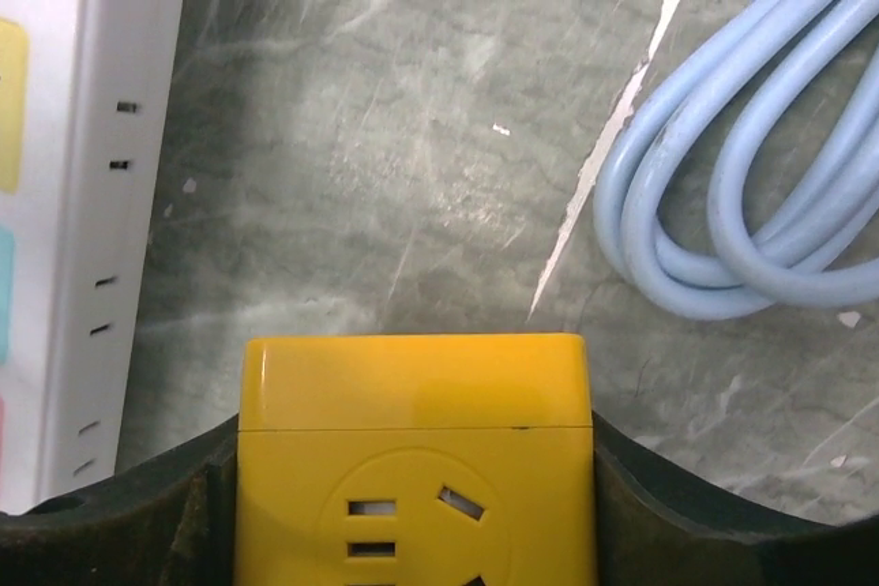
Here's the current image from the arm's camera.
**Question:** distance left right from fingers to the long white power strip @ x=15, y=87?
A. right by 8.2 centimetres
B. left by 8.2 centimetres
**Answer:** B.

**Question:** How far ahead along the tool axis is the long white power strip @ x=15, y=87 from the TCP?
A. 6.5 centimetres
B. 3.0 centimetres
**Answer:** B.

